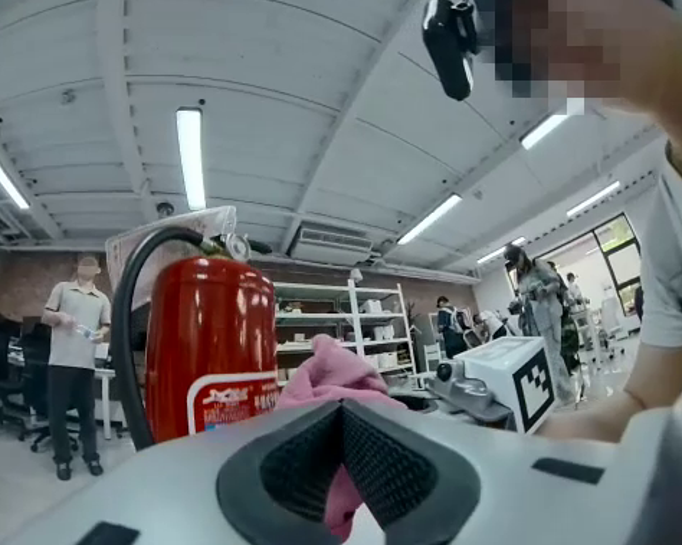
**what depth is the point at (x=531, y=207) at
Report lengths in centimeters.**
343.1cm, roughly.

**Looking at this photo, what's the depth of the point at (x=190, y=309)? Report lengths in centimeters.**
The camera is 14.9cm from the point at (x=190, y=309).

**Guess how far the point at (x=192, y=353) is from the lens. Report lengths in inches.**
5.3in.

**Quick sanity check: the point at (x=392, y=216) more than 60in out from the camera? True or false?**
True.

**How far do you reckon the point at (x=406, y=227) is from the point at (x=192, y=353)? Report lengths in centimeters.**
About 409.6cm, straight-line.

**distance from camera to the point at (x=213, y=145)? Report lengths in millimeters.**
It's about 2019mm away.

